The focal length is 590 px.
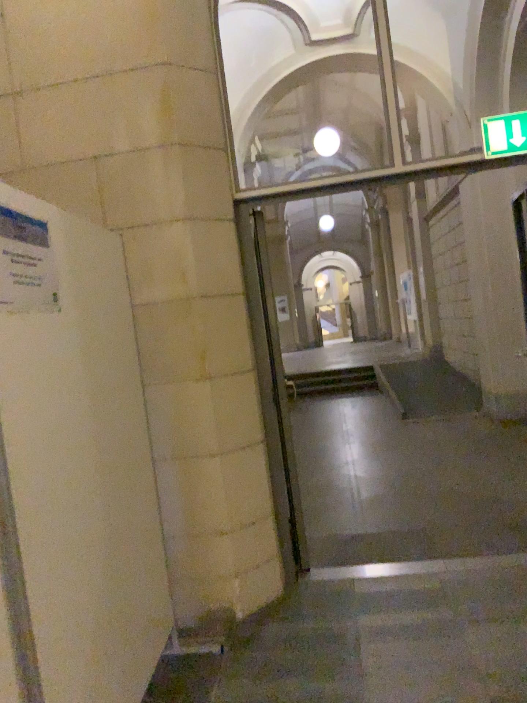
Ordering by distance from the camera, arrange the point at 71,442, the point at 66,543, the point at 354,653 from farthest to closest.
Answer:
the point at 354,653 → the point at 71,442 → the point at 66,543

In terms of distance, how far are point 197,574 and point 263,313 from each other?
1.44m

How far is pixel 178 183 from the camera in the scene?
294 centimetres

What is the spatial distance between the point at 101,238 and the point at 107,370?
563 millimetres

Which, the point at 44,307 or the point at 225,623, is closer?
the point at 44,307

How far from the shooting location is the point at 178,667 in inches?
99.4

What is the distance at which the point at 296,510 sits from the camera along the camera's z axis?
4.20 m

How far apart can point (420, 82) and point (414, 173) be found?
0.49 meters

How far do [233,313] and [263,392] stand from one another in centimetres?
50

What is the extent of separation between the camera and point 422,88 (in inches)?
123

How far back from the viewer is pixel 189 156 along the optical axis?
2971 millimetres

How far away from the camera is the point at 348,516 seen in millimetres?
4223

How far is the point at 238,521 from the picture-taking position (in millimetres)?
3027

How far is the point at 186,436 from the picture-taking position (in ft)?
9.72

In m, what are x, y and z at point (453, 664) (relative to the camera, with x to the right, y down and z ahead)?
(0.77, 1.29, 2.36)

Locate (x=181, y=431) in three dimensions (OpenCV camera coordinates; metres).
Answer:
(-0.41, 0.44, 2.96)

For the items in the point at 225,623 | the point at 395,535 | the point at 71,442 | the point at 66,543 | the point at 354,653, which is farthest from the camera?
the point at 395,535

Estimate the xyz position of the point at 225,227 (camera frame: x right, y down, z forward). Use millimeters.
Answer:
(-197, -612, 3098)

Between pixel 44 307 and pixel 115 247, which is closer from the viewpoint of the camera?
pixel 44 307

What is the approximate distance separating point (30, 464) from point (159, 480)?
1434mm

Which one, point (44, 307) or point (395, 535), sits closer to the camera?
point (44, 307)

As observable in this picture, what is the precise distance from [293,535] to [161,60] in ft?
8.93

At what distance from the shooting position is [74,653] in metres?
1.68
